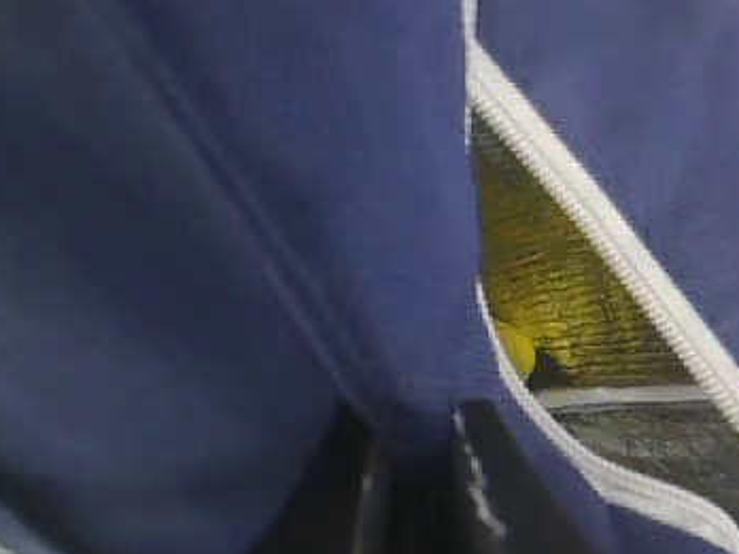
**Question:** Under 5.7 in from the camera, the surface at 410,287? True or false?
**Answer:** True.

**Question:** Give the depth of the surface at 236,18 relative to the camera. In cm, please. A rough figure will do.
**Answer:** 9 cm.

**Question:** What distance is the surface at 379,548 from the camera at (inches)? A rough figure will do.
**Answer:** 4 in.

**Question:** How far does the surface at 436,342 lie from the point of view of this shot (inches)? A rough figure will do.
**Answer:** 4 in.

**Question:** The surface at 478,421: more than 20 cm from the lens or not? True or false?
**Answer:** False.

